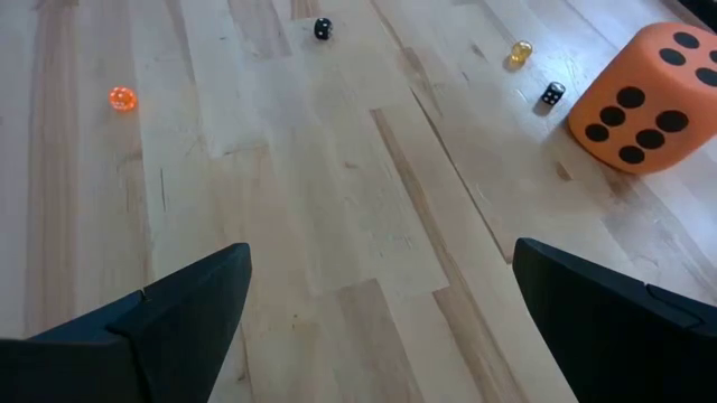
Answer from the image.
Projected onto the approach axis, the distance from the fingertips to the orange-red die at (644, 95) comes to 165 millimeters.
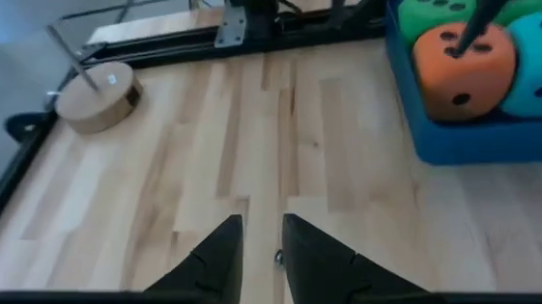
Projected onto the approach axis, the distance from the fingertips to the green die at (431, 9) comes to 312 millimeters.
